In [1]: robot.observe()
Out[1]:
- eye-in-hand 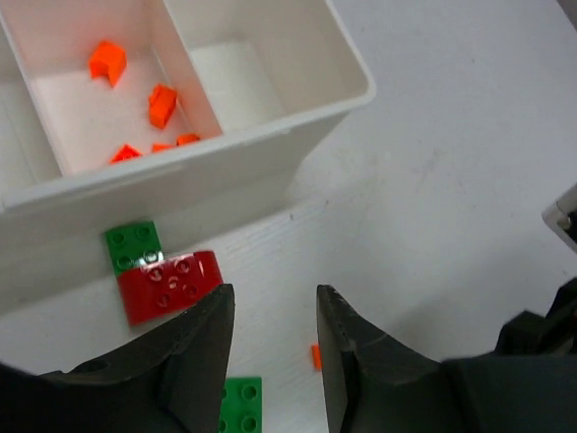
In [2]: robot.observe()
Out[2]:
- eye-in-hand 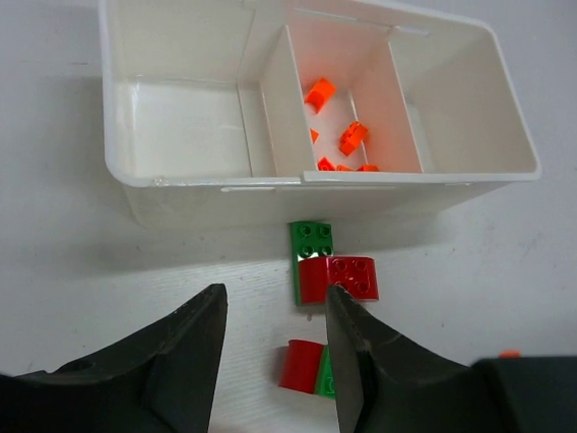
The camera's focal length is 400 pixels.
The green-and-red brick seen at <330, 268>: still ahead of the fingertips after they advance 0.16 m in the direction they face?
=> Nope.
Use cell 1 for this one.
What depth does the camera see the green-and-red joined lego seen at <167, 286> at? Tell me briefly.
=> Roughly 0.235 m from the viewpoint.
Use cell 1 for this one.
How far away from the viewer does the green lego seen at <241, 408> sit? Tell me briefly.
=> About 0.211 m from the camera.
